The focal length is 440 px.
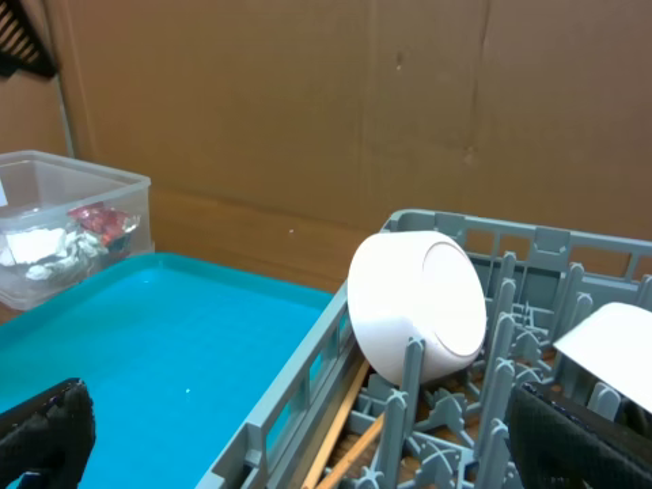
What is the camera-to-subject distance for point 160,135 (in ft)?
2.696

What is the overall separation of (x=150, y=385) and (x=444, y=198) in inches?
17.45

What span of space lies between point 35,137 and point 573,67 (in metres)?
1.011

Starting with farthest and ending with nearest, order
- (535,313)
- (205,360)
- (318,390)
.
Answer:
(535,313) → (205,360) → (318,390)

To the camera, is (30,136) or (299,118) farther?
(30,136)

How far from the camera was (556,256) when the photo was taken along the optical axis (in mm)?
437

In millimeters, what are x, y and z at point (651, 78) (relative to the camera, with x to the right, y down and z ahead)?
(340, -174, 477)

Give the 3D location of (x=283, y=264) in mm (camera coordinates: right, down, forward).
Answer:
(-57, 26, 576)

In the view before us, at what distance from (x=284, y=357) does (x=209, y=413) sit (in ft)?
0.283

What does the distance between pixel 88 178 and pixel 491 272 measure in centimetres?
54.3

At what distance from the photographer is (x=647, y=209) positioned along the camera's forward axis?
521 millimetres

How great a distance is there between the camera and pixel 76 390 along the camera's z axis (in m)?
0.086

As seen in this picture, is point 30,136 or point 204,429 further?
point 30,136

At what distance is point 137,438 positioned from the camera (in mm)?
307

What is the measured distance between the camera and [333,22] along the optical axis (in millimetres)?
597

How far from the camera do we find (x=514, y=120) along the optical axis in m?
0.546

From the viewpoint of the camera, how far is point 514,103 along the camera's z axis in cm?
54.0

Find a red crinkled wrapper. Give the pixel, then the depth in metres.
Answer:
[103,222], 0.497 metres
